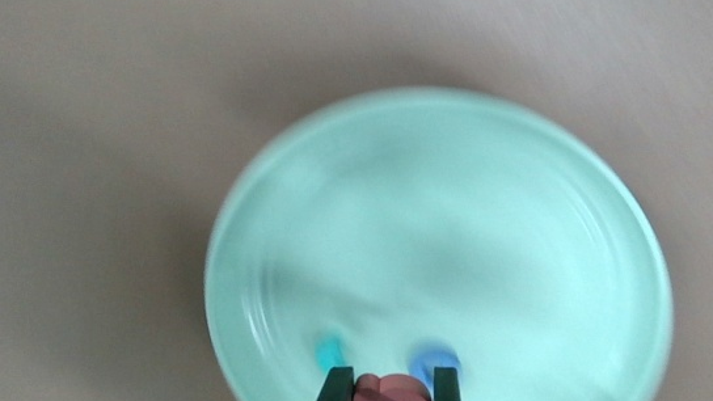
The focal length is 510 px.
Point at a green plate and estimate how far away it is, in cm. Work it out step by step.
Location: (412, 218)
Endpoints: (210, 244), (669, 285)
Size in pixels = √((669 − 210)² + (285 − 244)²) = 461 px
Actual size ≈ 19.1 cm
Distance from the camera = focal length × actual size / size in pixels = 510 × 19.1 / 461 = 21.1 cm
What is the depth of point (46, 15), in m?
0.217
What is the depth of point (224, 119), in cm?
22.5
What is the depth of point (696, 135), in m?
0.211
